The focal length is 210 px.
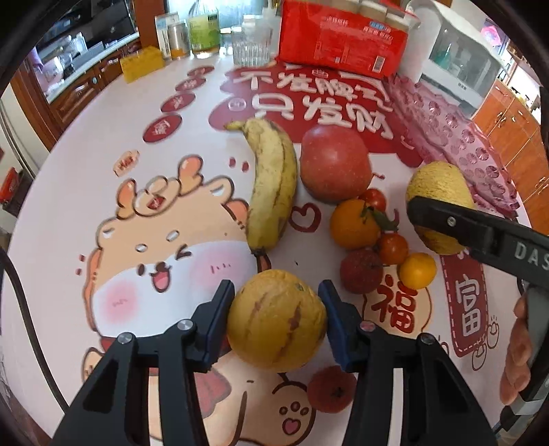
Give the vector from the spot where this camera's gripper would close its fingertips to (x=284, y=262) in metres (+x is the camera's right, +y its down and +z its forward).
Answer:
(0.009, -0.012, 0.032)

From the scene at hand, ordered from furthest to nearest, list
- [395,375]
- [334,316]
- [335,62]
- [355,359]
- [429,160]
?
[335,62] → [429,160] → [395,375] → [334,316] → [355,359]

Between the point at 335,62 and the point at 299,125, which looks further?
the point at 335,62

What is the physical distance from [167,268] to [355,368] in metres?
0.149

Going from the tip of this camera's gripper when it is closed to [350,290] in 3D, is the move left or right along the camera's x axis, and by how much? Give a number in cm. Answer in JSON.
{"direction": "right", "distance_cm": 5.7}

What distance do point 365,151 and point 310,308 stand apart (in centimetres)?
12.4

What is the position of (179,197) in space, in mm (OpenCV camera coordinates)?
(-88, -33, 182)

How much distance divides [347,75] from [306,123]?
0.830ft

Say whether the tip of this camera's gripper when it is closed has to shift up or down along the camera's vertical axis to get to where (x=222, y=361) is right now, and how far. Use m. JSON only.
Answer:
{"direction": "down", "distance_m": 0.057}

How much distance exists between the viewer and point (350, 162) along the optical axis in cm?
13.9

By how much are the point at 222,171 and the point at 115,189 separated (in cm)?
12.6

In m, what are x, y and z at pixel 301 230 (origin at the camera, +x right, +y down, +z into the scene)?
(0.023, -0.002, 0.175)

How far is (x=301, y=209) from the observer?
184mm

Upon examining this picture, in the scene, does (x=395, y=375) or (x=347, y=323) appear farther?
(x=395, y=375)

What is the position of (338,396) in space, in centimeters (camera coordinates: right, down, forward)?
(4.0, 10.2, 9.7)

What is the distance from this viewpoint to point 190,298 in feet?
0.477

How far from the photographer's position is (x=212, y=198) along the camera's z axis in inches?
7.21

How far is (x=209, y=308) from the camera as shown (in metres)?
0.086

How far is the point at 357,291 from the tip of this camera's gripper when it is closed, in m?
0.063

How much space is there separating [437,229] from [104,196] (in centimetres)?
30.2

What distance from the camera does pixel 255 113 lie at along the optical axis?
243 millimetres

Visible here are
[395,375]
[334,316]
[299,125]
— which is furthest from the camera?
[299,125]

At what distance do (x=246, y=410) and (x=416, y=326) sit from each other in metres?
0.157

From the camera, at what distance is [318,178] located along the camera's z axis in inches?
5.78

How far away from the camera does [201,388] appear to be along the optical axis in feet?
0.382

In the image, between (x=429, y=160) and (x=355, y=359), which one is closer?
(x=355, y=359)

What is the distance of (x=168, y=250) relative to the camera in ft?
0.525
